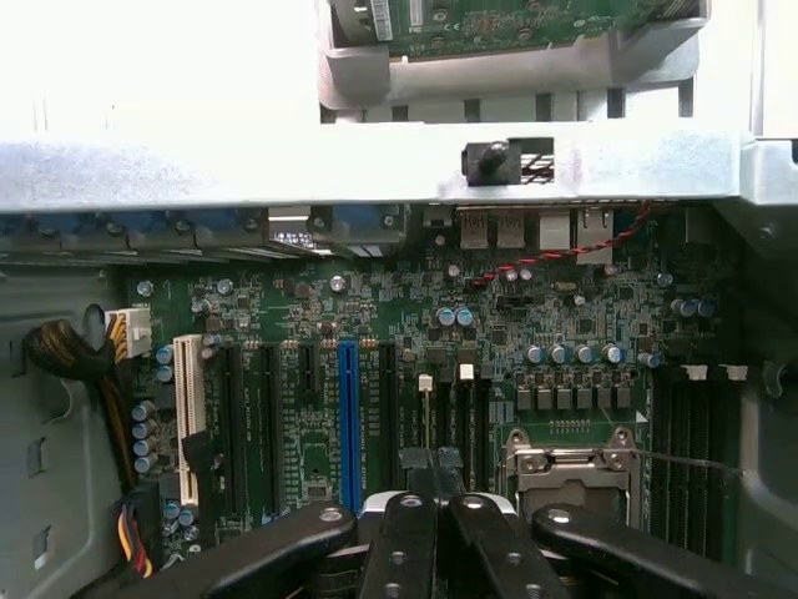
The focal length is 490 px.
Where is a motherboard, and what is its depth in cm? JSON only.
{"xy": [317, 367], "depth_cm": 25.3}
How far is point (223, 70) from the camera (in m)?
0.261
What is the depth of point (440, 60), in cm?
25.4
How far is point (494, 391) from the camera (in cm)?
26.0
